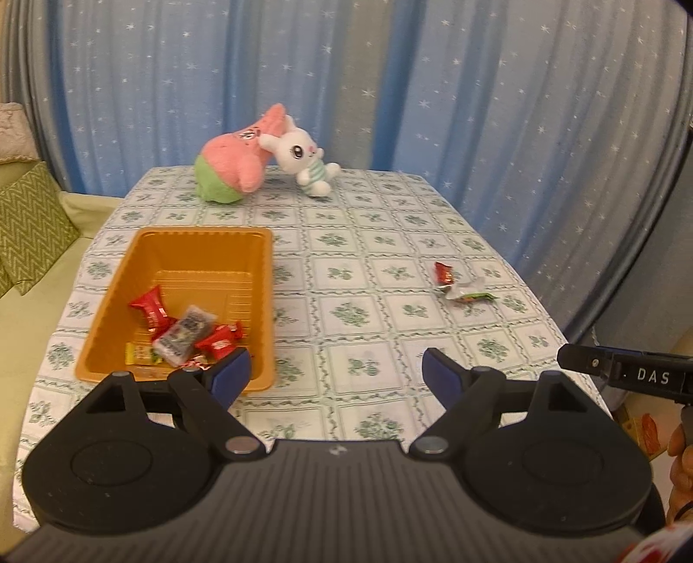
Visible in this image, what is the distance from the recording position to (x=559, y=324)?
1231 mm

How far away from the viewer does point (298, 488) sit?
1.90 inches

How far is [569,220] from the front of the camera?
1.041m

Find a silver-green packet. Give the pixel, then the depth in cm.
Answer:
[468,296], 48.7 cm

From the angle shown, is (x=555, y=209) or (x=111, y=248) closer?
(x=111, y=248)

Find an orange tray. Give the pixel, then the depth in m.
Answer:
(204, 243), 0.455 m

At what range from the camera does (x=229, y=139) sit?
595 mm

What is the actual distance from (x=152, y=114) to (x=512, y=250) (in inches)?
52.95

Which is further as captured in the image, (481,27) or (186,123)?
(186,123)

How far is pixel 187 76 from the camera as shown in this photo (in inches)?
30.91

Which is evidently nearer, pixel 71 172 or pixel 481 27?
pixel 481 27

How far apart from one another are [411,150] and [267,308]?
77.5cm

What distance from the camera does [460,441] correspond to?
6.1 cm

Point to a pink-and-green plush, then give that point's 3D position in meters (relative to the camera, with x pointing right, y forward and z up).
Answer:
(236, 160), at (-0.194, 0.577, 0.218)

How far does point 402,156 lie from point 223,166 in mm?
585

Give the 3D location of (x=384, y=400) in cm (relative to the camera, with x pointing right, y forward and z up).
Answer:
(5.4, 34.9, -14.6)

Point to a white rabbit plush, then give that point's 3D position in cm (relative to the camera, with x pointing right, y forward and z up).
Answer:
[303, 158], at (-7.0, 64.3, 24.0)

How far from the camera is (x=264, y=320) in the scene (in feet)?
1.112

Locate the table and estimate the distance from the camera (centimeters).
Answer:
[368, 260], 55.0 centimeters

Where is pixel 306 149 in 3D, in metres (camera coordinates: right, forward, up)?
(-0.066, 0.643, 0.262)

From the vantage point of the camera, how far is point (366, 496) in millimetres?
46

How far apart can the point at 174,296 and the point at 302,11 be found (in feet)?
2.674

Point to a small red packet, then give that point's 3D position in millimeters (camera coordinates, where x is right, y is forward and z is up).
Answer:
[445,273], at (186, 535, 1)
